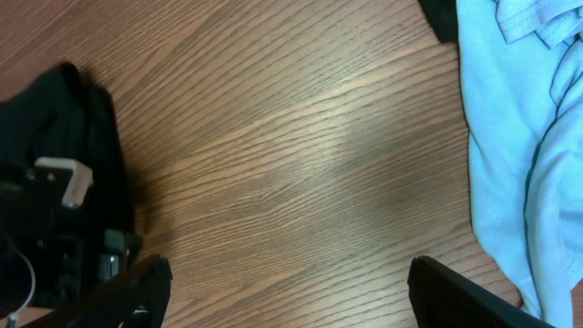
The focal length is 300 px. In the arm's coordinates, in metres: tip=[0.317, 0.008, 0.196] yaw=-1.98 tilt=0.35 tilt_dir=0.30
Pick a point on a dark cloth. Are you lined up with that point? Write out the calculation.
Dark cloth: pixel (442, 14)
Going straight down, the gripper lands at: (338, 164)
Gap right in the image ≈ 0.082 m
Gap up in the image ≈ 0.132 m
Image right, in the arm's axes = (cos(yaw), sin(yaw)) = (cos(-1.98), sin(-1.98)) = (-0.398, -0.917)
Image up, in the arm's axes = (-sin(yaw), cos(yaw)) = (0.917, -0.398)
Move = gap right × image right + gap up × image up = 0.082 × (-0.398, -0.917) + 0.132 × (0.917, -0.398) = (0.088, -0.128) m
New position = tip + move = (0.317, 0.008) + (0.088, -0.128) = (0.405, -0.120) m
Length of the move = √(0.088² + (-0.128)²) = 0.155 m
Lined up (within 0.02 m)? 0.155 ≥ 0.02, so no
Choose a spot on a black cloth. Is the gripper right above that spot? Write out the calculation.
Black cloth: pixel (57, 118)
Going straight down, the gripper lands at: (338, 164)
Gap right in the image ≈ -0.333 m
Gap up in the image ≈ 0.042 m
Image right, in the arm's axes = (cos(yaw), sin(yaw)) = (cos(-1.98), sin(-1.98)) = (-0.398, -0.917)
Image up, in the arm's axes = (-sin(yaw), cos(yaw)) = (0.917, -0.398)
Move = gap right × image right + gap up × image up = -0.333 × (-0.398, -0.917) + 0.042 × (0.917, -0.398) = (0.171, 0.289) m
New position = tip + move = (0.317, 0.008) + (0.171, 0.289) = (0.488, 0.297) m
Length of the move = √(0.171² + 0.289²) = 0.336 m
Lined up (within 0.02 m)? 0.336 ≥ 0.02, so no
